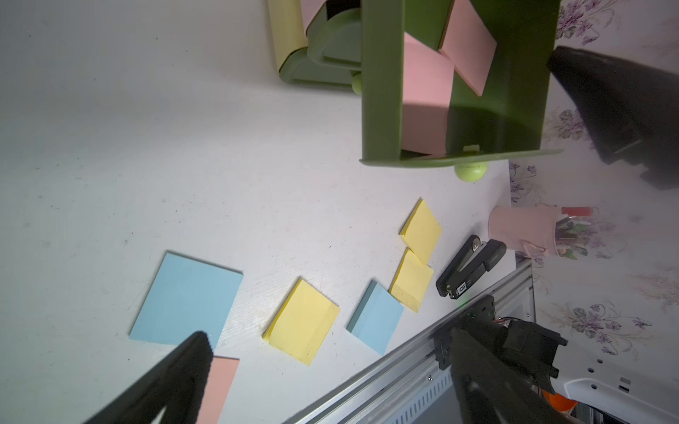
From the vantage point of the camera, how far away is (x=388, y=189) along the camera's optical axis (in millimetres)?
379

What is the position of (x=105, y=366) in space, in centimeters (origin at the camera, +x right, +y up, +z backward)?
(-20.3, -12.9, -20.8)

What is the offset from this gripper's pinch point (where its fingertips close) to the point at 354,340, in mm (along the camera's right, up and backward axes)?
(27, -130, -254)

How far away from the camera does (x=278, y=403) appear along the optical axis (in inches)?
11.43

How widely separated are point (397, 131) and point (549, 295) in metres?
0.790

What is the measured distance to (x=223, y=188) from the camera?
0.837 feet

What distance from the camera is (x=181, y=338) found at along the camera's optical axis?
235 mm

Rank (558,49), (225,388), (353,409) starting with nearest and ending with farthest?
(558,49), (225,388), (353,409)

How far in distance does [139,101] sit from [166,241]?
0.124m

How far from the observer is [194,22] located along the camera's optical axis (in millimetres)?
239

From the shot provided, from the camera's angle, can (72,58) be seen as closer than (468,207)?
Yes

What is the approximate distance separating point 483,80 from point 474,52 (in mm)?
27

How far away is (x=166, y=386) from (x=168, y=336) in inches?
8.04

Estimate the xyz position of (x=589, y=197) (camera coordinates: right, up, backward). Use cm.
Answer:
(58.8, 2.5, -55.0)

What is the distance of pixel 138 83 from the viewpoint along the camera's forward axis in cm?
21.8

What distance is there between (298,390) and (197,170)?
0.912ft

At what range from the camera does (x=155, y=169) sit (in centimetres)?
22.5

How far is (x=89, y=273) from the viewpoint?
7.98 inches

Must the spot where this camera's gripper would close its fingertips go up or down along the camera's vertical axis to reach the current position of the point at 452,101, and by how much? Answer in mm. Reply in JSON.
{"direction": "up", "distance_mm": 141}

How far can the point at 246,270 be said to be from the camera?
0.882ft

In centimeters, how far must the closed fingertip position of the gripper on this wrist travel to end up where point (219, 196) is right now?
21.1

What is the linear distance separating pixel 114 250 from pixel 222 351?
14.1 centimetres

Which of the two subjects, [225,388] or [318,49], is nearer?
[318,49]

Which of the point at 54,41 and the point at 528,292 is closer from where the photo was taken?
the point at 54,41

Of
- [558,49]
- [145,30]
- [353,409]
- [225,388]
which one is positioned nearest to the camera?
[558,49]

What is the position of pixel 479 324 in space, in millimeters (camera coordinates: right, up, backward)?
(276, -208, -458)

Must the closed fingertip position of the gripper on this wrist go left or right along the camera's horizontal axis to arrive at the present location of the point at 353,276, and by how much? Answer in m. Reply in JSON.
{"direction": "right", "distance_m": 0.025}
